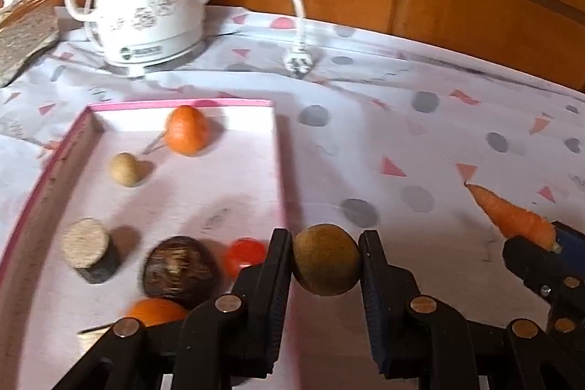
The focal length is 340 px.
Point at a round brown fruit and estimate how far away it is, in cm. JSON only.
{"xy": [327, 259], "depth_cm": 10.5}
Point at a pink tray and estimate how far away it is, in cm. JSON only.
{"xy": [243, 170], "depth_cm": 26.4}
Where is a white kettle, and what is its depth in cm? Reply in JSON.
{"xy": [149, 4], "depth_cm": 32.7}
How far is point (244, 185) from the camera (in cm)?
25.2
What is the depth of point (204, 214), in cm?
22.5
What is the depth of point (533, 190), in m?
0.30
